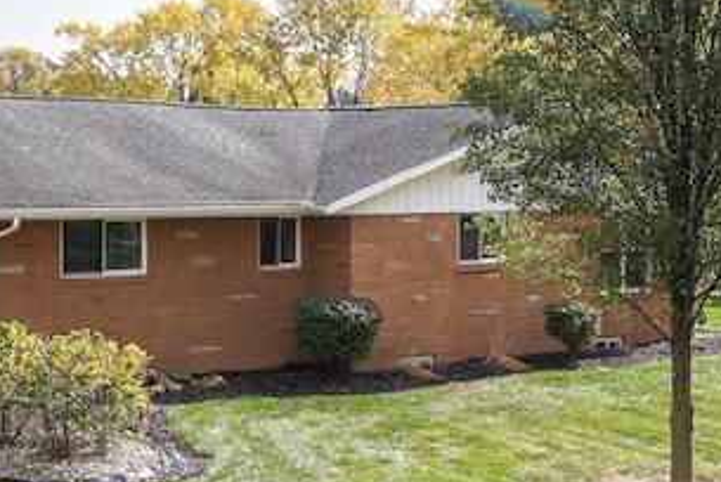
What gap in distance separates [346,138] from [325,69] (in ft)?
113

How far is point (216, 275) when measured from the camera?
19.2 meters

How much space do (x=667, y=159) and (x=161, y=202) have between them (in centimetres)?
824

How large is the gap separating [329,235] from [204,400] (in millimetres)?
4113

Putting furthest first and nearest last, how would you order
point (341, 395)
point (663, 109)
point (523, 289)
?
point (523, 289) → point (341, 395) → point (663, 109)

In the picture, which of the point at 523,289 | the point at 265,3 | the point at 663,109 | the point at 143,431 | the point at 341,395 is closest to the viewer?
the point at 663,109

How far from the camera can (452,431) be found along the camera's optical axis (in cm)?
1596

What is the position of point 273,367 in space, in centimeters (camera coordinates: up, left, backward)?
(-204, 141, -1995)

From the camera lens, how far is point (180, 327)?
18776 millimetres

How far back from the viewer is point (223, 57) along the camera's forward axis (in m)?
58.2

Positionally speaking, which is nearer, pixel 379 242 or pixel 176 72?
pixel 379 242

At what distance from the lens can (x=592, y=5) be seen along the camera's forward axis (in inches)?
457

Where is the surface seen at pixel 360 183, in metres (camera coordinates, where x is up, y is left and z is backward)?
(0.94, 0.01, -20.33)

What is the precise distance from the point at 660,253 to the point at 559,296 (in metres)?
10.3

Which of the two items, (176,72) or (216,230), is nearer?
(216,230)

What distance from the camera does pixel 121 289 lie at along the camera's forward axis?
59.0 ft

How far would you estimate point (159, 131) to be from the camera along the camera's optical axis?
21.7 metres

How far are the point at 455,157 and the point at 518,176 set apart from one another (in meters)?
8.25

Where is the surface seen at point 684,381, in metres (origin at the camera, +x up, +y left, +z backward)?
(-1.42, -3.23, -12.98)

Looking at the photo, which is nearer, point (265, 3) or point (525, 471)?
point (525, 471)

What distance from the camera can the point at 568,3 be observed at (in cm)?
1181

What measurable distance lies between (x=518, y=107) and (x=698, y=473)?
4.92 m

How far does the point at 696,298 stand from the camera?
495 inches
